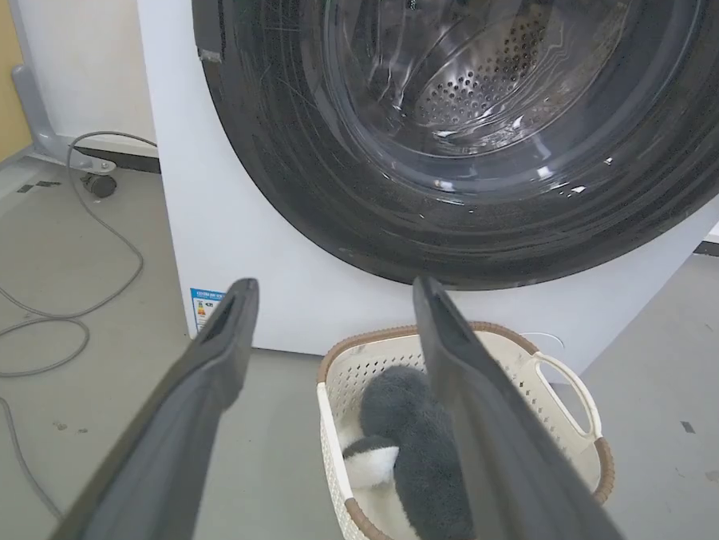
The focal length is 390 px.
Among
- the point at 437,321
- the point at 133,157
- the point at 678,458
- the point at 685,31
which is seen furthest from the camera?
the point at 133,157

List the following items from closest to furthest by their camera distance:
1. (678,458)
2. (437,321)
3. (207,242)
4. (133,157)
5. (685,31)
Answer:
(437,321), (685,31), (207,242), (678,458), (133,157)

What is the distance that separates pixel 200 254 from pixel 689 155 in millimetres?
519

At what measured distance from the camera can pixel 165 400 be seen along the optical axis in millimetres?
71

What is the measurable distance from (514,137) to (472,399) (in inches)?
16.75

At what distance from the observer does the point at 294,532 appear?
0.454 metres

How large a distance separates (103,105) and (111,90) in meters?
0.046

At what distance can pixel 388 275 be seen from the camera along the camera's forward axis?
448mm

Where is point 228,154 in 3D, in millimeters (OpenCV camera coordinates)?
(-135, -118, 392)

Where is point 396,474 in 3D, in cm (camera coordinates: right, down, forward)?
(4.1, 23.5, 45.0)

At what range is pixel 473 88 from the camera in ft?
1.338

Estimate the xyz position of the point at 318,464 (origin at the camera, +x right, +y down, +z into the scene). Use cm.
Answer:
(-5.6, 25.9, 51.8)

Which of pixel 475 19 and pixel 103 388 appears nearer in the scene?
pixel 475 19

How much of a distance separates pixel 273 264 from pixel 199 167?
144 millimetres

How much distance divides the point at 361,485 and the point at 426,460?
9.7cm

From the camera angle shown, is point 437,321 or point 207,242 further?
point 207,242

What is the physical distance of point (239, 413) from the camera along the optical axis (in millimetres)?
550

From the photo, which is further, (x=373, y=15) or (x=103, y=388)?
(x=103, y=388)

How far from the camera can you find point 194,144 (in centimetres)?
38.5

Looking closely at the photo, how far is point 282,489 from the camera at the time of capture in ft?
1.600

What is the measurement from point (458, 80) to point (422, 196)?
124 mm

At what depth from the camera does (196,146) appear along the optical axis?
38.6 cm

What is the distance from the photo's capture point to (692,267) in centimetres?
105.2
